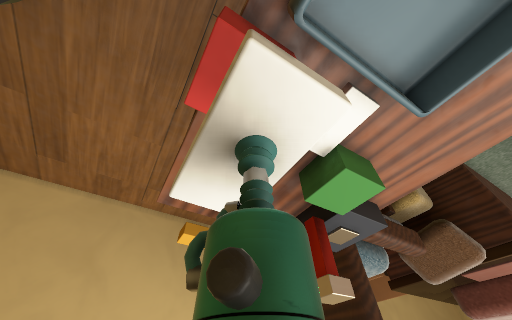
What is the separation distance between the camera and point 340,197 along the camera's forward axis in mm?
375

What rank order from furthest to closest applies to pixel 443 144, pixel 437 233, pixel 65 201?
pixel 65 201, pixel 437 233, pixel 443 144

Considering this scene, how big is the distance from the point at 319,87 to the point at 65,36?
4.370 ft

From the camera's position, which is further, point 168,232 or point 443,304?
point 443,304

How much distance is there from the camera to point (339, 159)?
34.2 cm

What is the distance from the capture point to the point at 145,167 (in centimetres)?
152.0

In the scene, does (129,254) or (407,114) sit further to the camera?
(129,254)

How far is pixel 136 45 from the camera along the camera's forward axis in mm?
968

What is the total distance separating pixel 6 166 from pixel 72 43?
48.66 inches

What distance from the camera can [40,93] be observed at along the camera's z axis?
3.684ft

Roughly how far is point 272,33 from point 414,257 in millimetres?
1526

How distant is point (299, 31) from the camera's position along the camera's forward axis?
0.841ft

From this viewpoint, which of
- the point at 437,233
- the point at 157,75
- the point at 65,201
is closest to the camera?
the point at 157,75

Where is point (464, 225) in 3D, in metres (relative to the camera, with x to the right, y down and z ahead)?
(1.246, 0.391, 1.246)

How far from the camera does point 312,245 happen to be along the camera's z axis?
0.405 meters

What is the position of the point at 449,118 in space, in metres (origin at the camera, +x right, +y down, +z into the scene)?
(0.320, -0.069, 0.345)

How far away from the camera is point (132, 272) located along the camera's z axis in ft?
5.010

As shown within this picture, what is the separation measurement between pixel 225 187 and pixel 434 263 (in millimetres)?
1557

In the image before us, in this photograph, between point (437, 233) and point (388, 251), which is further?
point (388, 251)

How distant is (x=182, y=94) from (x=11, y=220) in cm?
144.2

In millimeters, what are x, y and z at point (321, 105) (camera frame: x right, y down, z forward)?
(32, -27, 102)

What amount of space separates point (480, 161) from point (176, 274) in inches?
95.20

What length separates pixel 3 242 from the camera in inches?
50.76
